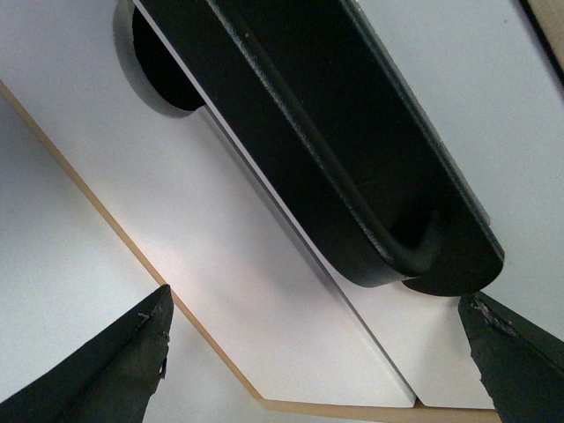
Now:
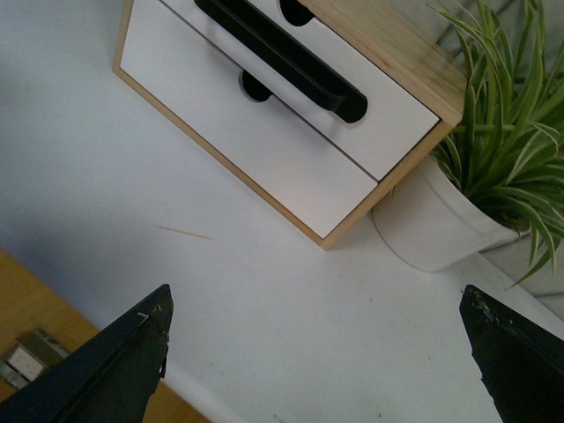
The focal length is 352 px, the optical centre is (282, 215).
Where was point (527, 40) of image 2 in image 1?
out of view
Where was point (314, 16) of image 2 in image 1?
out of view
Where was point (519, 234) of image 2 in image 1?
out of view
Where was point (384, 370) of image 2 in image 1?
out of view
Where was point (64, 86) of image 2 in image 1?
out of view
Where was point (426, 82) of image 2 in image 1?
out of view
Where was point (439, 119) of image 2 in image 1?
out of view
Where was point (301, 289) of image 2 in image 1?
out of view
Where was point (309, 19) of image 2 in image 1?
out of view
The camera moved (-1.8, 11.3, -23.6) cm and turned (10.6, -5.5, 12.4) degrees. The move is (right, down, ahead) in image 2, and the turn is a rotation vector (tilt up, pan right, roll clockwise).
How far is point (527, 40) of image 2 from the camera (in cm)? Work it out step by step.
Match in image 1: out of view, so can't triangulate
Depth: about 41.6 cm
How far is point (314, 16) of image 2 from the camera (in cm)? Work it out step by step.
Match in image 1: out of view, so can't triangulate
Depth: about 30.5 cm
